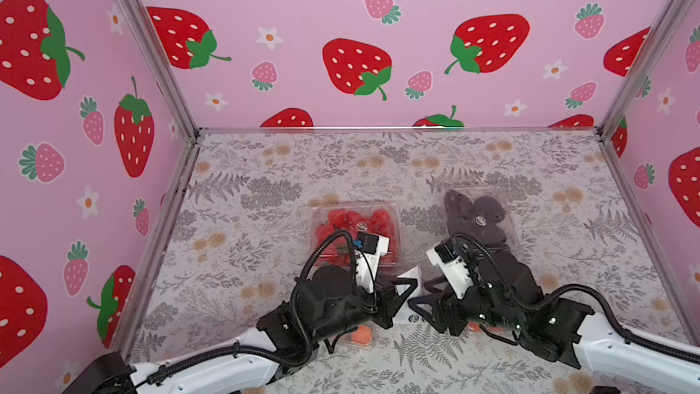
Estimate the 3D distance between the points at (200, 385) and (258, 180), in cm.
68.4
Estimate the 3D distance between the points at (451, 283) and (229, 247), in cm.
55.4
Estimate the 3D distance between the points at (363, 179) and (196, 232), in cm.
42.5
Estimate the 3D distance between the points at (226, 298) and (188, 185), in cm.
34.4
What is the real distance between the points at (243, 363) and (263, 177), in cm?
65.1
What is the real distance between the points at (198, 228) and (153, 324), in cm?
23.3
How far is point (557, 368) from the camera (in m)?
0.835
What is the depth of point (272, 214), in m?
1.063
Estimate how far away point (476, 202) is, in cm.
103.2
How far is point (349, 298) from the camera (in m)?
0.603
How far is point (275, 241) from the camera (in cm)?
102.0
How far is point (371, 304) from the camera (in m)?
0.686
